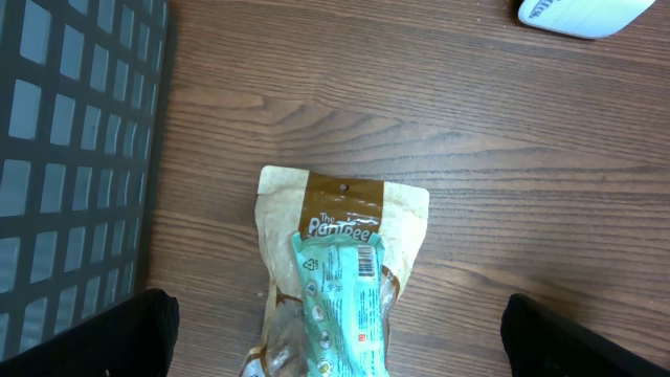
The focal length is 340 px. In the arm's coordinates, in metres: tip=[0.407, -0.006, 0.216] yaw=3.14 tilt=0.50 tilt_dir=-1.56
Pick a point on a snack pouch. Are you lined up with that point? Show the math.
Snack pouch: pixel (340, 278)
Where the gripper would land: (336, 240)
Error right in the picture: about 0.004 m
Error up in the picture: about -0.029 m
Picture right, in the arm's axes = (cos(yaw), sin(yaw)) = (cos(3.14), sin(3.14)) = (-1.000, 0.002)
Picture up, in the arm's axes = (-sin(yaw), cos(yaw)) = (-0.002, -1.000)
Move = error right * picture right + error up * picture up = 0.004 * (-1.000, 0.002) + (-0.029) * (-0.002, -1.000) = (-0.004, 0.029) m
New position = tip + move = (0.407, -0.006) + (-0.004, 0.029) = (0.403, 0.023) m
Length of the move = sqrt((-0.004)^2 + 0.029^2) = 0.029 m
Lined up (within 0.02 m)? 0.029 >= 0.02, so no
